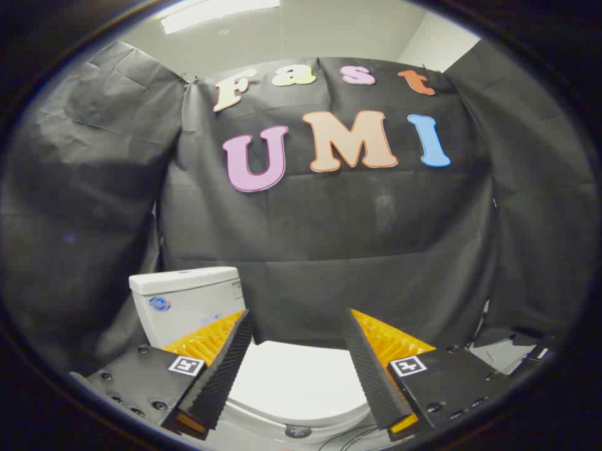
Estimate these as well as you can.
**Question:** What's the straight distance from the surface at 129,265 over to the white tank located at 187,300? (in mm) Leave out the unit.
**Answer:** 400

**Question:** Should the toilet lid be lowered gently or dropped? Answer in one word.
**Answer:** Gently

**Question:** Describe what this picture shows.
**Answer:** A two-fingered gripper with orange and black fingers points toward a white toilet in front of black sheeting decorated with colourful letters spelling "Fast UMI".

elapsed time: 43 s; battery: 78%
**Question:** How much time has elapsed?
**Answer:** The elapsed time is 43 seconds.

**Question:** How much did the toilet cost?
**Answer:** Can't tell from the photo.

